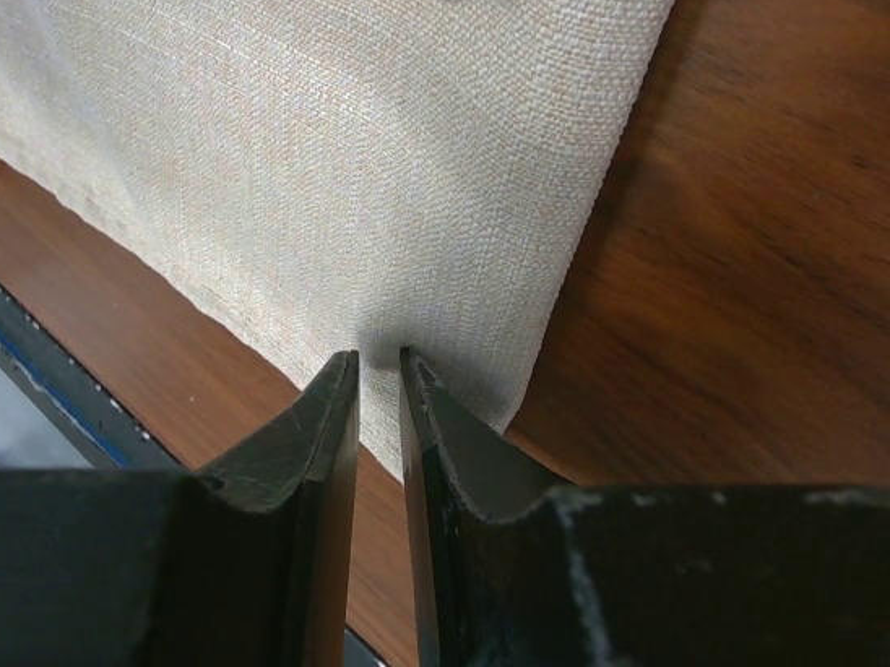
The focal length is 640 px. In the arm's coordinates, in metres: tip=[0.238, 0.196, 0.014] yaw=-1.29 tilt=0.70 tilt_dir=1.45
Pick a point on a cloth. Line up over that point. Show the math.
Cloth: at (358, 159)
Where the gripper would land: (382, 359)
Error right in the picture ≈ -0.005 m
Error up in the picture ≈ 0.050 m
Picture right, in the arm's axes = (cos(yaw), sin(yaw)) = (cos(-1.29), sin(-1.29)) = (0.277, -0.961)
Picture up, in the arm's axes = (-sin(yaw), cos(yaw)) = (0.961, 0.277)
Move = error right × picture right + error up × picture up = -0.005 × (0.277, -0.961) + 0.050 × (0.961, 0.277) = (0.047, 0.019) m
Goal = tip + move = (0.238, 0.196) + (0.047, 0.019) = (0.285, 0.215) m
Length of the move = √(0.047² + 0.019²) = 0.051 m
Already lined up (within 0.02 m)? 0.051 ≥ 0.02, so no
